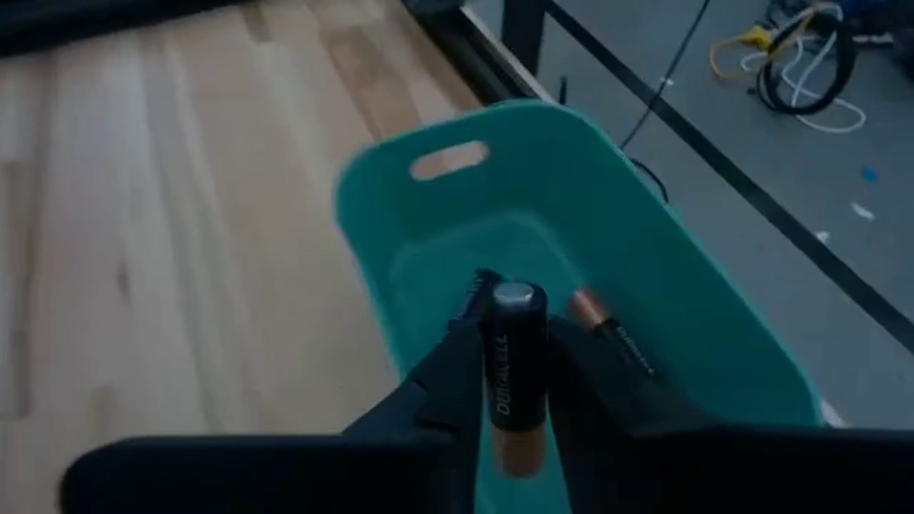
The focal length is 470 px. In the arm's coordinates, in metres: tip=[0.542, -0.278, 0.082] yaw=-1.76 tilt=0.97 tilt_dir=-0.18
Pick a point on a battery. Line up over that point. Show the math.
Battery: pixel (516, 374)
Where the gripper would land: (506, 338)
Error right in the image ≈ 0.001 m
Error up in the image ≈ -0.012 m
Image right, in the arm's axes = (cos(yaw), sin(yaw)) = (cos(-1.76), sin(-1.76)) = (-0.188, -0.982)
Image up, in the arm's axes = (-sin(yaw), cos(yaw)) = (0.982, -0.188)
Move = error right * image right + error up * image up = 0.001 * (-0.188, -0.982) + (-0.012) * (0.982, -0.188) = (-0.012, 0.001) m
New position = tip + move = (0.542, -0.278) + (-0.012, 0.001) = (0.530, -0.277) m
Length of the move = sqrt((-0.012)^2 + 0.001^2) = 0.012 m
Already lined up (within 0.02 m)? 0.012 < 0.02, so yes
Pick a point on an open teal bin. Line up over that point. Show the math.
Open teal bin: pixel (671, 286)
Where the gripper would land: (506, 338)
Error right in the image ≈ 0.060 m
Error up in the image ≈ 0.035 m
Image right, in the arm's axes = (cos(yaw), sin(yaw)) = (cos(-1.76), sin(-1.76)) = (-0.188, -0.982)
Image up, in the arm's axes = (-sin(yaw), cos(yaw)) = (0.982, -0.188)
Move = error right * image right + error up * image up = 0.060 * (-0.188, -0.982) + 0.035 * (0.982, -0.188) = (0.023, -0.066) m
New position = tip + move = (0.542, -0.278) + (0.023, -0.066) = (0.565, -0.344) m
Length of the move = sqrt(0.023^2 + (-0.066)^2) = 0.070 m
Already lined up (within 0.02 m)? 0.070 >= 0.02, so no
